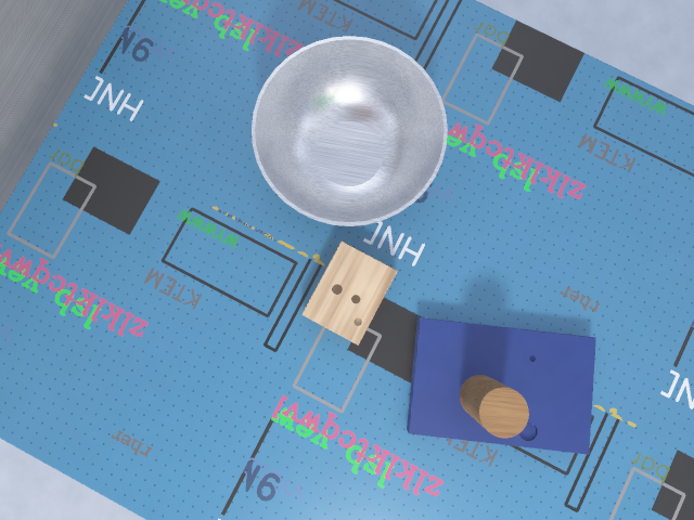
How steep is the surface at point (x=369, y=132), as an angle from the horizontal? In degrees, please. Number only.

2

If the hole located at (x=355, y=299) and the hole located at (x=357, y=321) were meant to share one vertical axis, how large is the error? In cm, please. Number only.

2.1

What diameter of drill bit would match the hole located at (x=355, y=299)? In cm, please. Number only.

0.8

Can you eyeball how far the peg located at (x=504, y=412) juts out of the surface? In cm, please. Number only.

6.4

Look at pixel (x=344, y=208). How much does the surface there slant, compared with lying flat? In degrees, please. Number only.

46

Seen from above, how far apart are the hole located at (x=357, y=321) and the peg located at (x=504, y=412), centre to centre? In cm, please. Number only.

13.3

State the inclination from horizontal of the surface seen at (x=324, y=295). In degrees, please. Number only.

0

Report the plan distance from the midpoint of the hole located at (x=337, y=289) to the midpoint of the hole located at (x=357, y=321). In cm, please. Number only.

3.6

